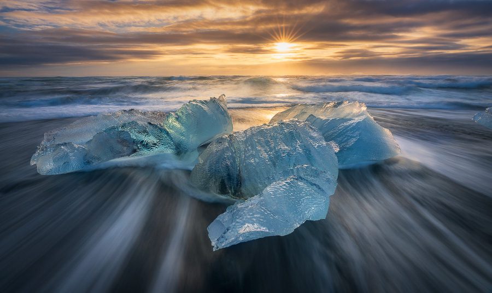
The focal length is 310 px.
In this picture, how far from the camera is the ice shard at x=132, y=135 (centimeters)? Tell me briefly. In this image, the depth of the ice shard at x=132, y=135 is roughly 179.0 cm.
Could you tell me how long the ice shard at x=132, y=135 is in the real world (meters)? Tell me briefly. The length of the ice shard at x=132, y=135 is about 1.200 m.
